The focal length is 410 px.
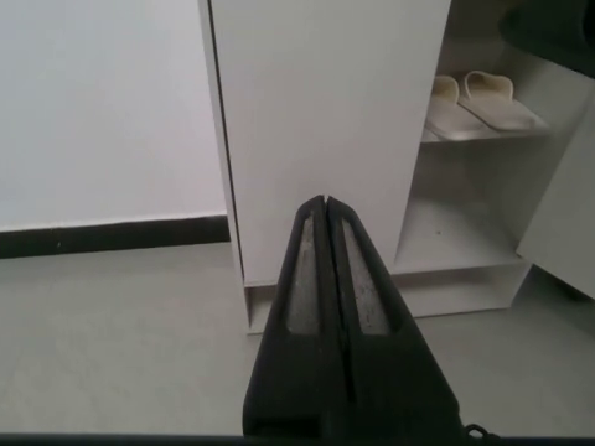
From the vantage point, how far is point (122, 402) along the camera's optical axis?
1.958 feet

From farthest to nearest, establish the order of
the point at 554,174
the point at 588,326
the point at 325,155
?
the point at 588,326 → the point at 554,174 → the point at 325,155

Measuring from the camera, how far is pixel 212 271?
795 mm

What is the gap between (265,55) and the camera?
384mm

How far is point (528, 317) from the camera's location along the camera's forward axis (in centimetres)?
72.6

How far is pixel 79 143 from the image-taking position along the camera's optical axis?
0.694 metres

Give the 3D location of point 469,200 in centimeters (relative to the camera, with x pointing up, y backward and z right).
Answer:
(4.3, -76.1, 31.9)

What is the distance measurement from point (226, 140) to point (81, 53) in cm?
35.0

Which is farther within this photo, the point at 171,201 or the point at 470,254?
the point at 171,201

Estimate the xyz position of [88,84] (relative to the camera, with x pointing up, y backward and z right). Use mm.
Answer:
(218, -636, -330)

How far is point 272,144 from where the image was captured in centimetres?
44.6

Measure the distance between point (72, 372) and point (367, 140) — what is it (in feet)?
1.885

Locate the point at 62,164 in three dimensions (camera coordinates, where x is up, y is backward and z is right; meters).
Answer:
(0.104, -0.712, -0.417)

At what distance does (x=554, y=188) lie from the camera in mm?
562

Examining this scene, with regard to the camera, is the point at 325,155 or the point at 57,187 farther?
the point at 57,187

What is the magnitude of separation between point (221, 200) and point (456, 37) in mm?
504

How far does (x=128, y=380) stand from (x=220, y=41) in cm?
52.1

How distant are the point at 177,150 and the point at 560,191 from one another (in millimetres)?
604

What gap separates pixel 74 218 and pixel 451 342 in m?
0.734

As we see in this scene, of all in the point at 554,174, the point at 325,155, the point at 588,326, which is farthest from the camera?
the point at 588,326

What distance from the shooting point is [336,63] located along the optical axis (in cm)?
40.2

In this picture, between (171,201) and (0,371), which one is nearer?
(0,371)

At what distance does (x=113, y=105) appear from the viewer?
662 mm
